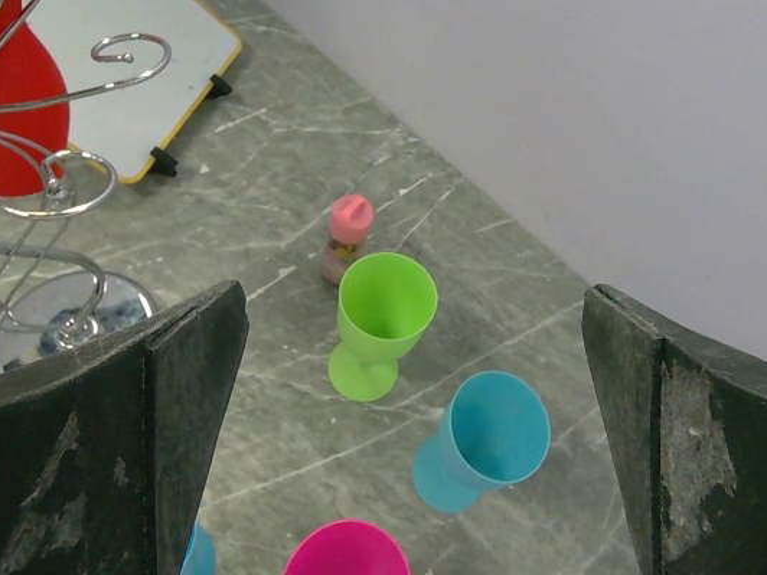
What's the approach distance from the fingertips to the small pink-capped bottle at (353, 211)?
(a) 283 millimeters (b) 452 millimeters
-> a
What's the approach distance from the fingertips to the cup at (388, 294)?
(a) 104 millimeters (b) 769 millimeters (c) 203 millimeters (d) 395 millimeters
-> c
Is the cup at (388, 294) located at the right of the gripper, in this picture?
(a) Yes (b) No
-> b
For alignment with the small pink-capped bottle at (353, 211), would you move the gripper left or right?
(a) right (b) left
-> b
